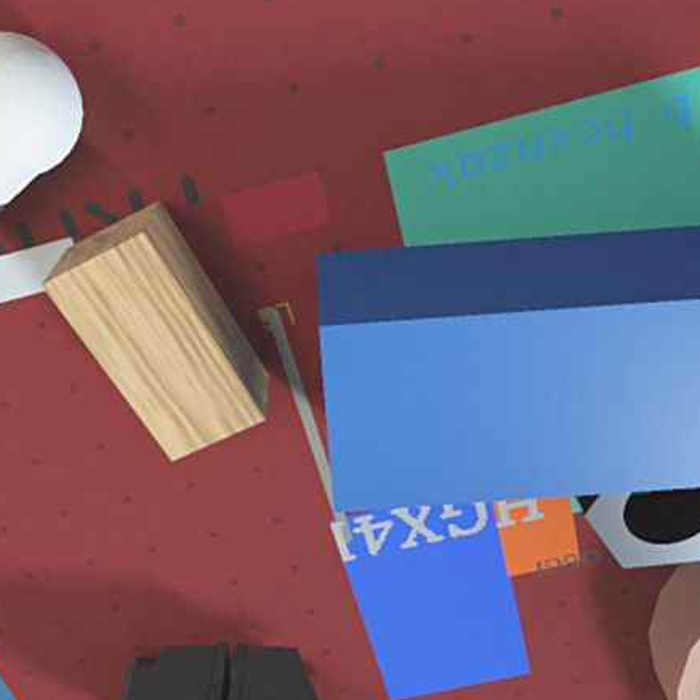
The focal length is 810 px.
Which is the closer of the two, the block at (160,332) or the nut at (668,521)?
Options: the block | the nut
the block
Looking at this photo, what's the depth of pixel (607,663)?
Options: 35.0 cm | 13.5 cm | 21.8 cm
21.8 cm
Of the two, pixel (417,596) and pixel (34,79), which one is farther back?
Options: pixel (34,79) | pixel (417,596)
pixel (417,596)
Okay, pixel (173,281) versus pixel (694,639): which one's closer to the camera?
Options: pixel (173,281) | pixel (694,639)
pixel (173,281)
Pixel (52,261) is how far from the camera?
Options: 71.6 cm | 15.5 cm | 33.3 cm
15.5 cm
